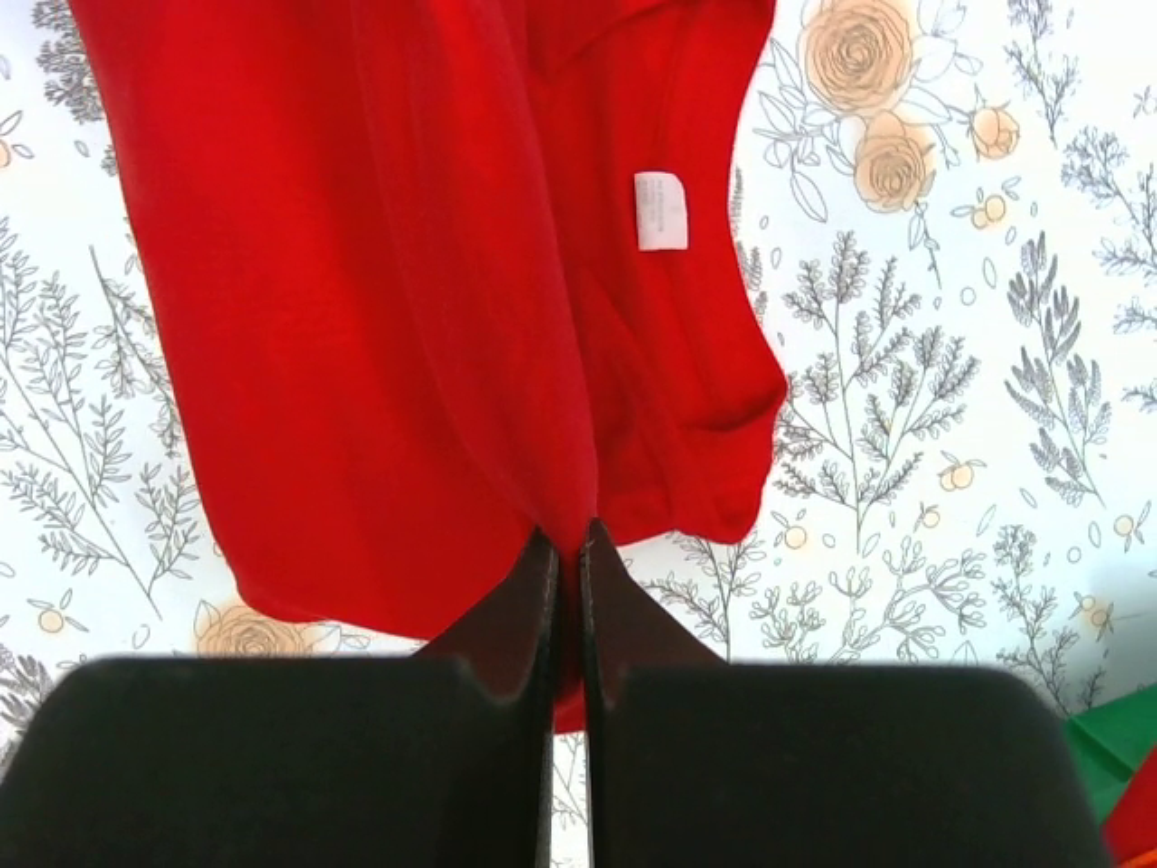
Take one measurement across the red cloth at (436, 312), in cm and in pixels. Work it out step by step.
Real span ≈ 19.4 cm
Edge pixels: (159, 322), (745, 302)
Span in the image = √((745 - 159)² + (322 - 302)²) = 586 px
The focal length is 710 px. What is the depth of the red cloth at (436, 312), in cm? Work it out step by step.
Distance from the camera = focal length × real span / span in the image = 710 × 19.4 / 586 = 23.5 cm
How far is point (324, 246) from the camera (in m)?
0.211
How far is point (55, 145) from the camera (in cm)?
23.7
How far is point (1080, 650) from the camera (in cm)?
29.3
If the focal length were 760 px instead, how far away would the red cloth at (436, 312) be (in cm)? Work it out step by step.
Distance from the camera = focal length × real span / span in the image = 760 × 19.4 / 586 = 25.2 cm
